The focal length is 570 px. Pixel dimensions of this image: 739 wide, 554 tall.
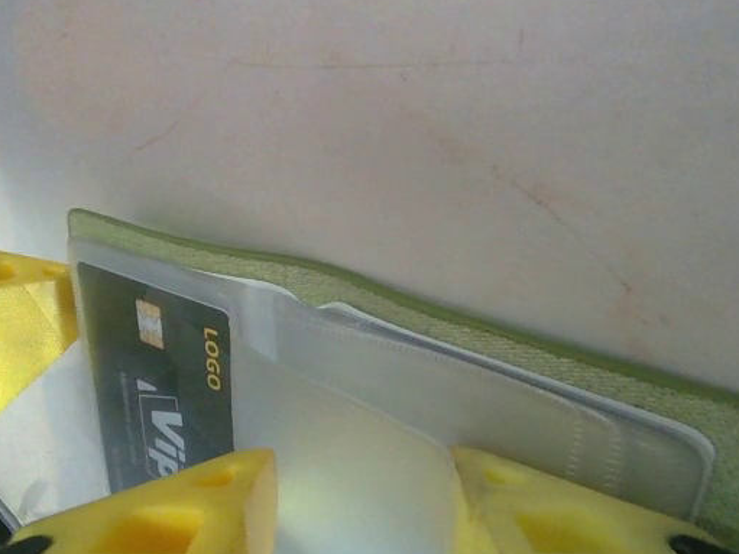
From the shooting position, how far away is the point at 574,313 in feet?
0.276

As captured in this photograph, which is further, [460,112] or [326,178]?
[326,178]

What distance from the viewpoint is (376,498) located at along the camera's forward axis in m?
0.119

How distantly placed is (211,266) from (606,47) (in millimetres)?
84

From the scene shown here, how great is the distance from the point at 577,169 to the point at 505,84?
0.016 m

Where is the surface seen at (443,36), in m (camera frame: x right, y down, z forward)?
(0.011, -0.036, 0.086)

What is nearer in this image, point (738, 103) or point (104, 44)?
point (738, 103)

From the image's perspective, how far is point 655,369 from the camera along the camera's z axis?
0.079 metres

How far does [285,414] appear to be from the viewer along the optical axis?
0.124 m

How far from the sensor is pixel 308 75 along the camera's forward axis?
10.5cm

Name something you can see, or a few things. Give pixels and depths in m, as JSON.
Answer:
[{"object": "white credit card", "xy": [355, 460], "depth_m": 0.120}]

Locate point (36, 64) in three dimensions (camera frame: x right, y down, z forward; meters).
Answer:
(-0.107, -0.068, 0.177)

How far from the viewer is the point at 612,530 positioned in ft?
0.227

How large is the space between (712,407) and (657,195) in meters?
0.028

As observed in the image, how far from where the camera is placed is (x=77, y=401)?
22.9 centimetres

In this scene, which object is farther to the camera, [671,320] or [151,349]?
[151,349]

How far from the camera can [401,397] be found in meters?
0.107
